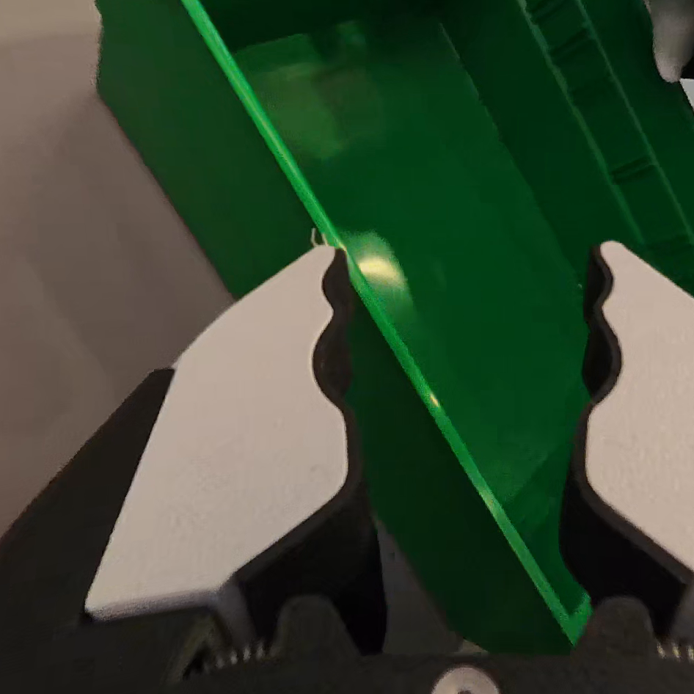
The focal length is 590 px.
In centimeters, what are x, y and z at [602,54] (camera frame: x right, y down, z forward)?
(12.3, -14.0, 25.2)

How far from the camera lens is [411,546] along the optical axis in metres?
0.22

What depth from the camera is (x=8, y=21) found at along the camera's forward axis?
0.718 ft

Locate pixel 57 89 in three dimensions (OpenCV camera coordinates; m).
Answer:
(-0.095, -0.091, 0.223)

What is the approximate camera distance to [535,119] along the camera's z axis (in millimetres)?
295

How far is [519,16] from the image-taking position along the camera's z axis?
27.2 centimetres

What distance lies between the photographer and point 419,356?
0.28 m

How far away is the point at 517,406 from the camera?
29.9 centimetres

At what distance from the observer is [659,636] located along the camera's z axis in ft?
0.21

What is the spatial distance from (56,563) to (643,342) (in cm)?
8.2

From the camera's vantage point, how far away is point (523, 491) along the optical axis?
0.29 m

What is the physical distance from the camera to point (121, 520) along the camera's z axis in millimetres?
77

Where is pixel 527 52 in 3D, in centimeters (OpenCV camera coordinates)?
(9.5, -15.1, 27.8)
